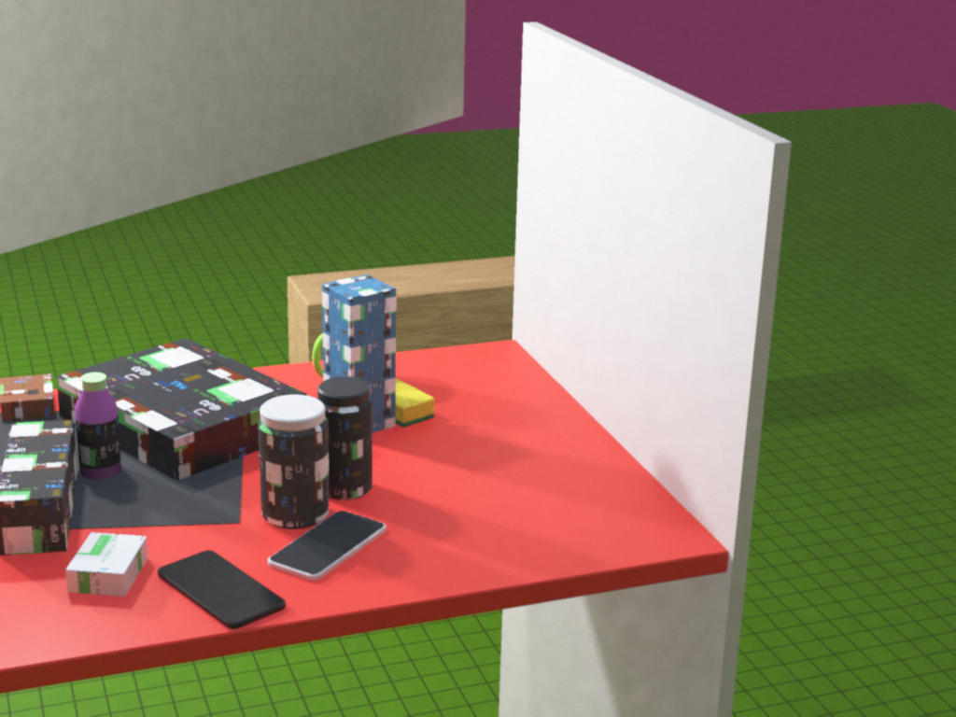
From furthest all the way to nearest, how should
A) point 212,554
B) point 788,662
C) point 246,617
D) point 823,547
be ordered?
1. point 823,547
2. point 788,662
3. point 212,554
4. point 246,617

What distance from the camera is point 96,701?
2783 millimetres

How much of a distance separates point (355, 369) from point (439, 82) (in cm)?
502.9

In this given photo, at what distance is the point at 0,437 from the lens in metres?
2.027

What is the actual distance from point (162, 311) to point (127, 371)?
2.592 metres

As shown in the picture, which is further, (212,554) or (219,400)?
(219,400)

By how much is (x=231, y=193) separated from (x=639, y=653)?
4.051 metres

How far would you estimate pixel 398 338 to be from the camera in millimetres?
3539

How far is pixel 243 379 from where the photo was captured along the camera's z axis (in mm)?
2079

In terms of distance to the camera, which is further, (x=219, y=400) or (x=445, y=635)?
(x=445, y=635)

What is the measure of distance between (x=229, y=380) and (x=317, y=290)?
145.2 centimetres

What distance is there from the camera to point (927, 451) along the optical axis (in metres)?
3.857

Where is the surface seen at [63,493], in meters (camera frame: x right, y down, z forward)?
(-0.469, 0.153, 1.738)

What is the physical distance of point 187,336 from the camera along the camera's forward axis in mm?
4453

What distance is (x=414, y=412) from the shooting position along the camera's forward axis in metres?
2.092

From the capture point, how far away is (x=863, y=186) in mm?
6145

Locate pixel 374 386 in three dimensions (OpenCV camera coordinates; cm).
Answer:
(-13.8, 3.8, 204.8)
